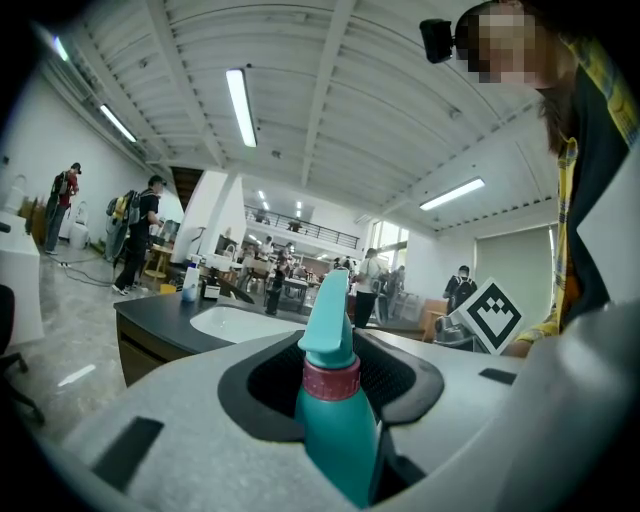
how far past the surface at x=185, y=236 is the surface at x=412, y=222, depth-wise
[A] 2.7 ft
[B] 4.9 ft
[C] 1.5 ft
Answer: [A]
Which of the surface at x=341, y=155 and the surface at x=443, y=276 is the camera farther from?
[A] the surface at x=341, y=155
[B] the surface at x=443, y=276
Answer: [B]
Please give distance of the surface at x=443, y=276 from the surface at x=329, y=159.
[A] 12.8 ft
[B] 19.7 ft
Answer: [A]
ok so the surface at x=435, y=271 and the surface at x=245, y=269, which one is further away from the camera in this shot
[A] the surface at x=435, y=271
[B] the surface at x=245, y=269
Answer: [A]
